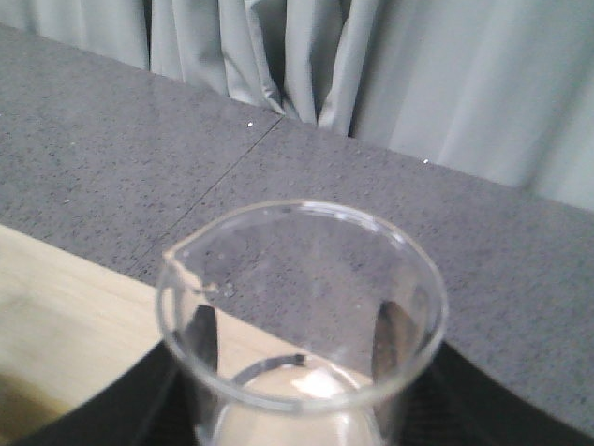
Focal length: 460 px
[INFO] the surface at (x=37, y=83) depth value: 554 mm
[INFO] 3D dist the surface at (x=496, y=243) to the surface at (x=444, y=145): 145 mm
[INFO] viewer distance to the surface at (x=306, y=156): 516 mm
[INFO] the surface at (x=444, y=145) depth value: 537 mm
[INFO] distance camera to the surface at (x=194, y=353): 91 mm
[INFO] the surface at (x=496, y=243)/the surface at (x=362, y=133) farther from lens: the surface at (x=362, y=133)
